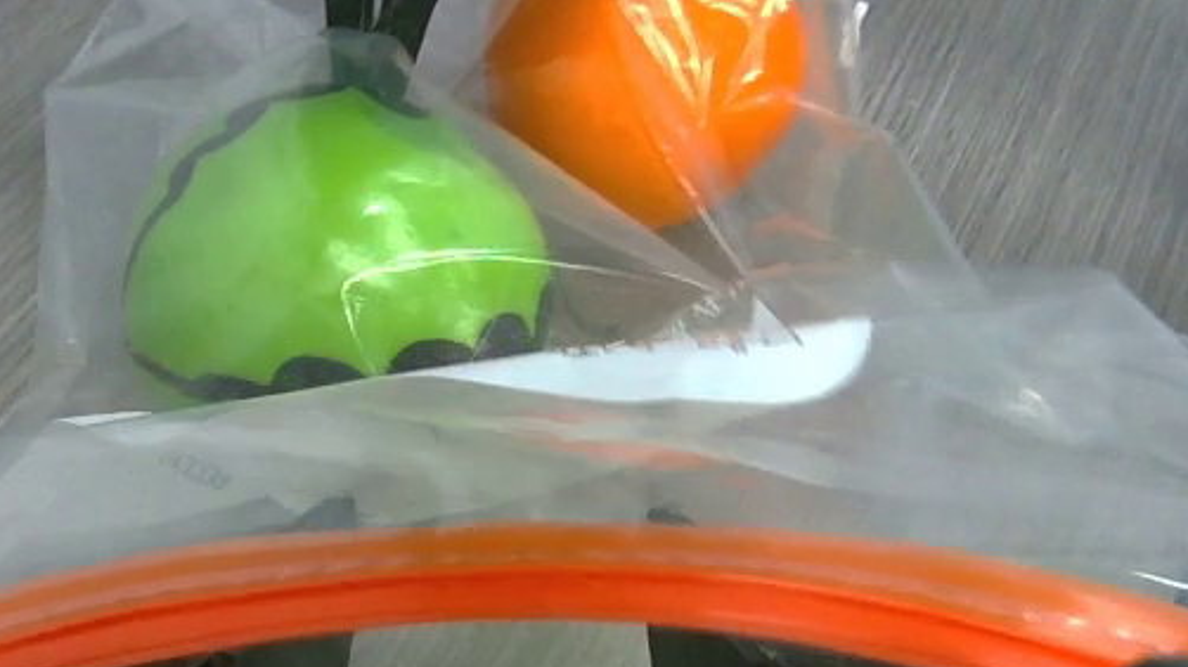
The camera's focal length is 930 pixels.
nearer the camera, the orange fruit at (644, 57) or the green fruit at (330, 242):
The green fruit
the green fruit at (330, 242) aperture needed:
2.8 inches
